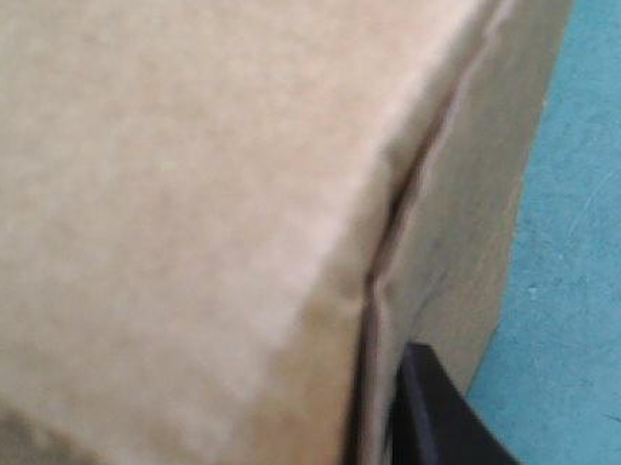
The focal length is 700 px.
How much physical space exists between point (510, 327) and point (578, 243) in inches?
1.57

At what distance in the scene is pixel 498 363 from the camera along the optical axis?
0.24 meters

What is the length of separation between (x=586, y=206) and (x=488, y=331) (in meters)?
0.06

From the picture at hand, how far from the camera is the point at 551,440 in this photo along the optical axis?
0.739ft

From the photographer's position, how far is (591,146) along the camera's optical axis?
25.9cm

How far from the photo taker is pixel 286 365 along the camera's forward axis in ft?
0.28

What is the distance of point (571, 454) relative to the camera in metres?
0.22

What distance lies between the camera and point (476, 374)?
0.777 feet

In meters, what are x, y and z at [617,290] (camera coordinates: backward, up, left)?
(-0.238, -0.020, -0.105)

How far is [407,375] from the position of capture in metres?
0.10

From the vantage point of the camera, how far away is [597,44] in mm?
274

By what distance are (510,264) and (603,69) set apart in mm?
90

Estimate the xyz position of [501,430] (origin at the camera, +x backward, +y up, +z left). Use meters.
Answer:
(-0.229, -0.064, -0.062)

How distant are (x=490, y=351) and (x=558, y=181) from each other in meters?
0.07

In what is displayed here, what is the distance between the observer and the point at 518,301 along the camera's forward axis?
24.3 centimetres

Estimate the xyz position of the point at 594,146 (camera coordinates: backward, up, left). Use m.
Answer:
(-0.259, 0.032, -0.107)
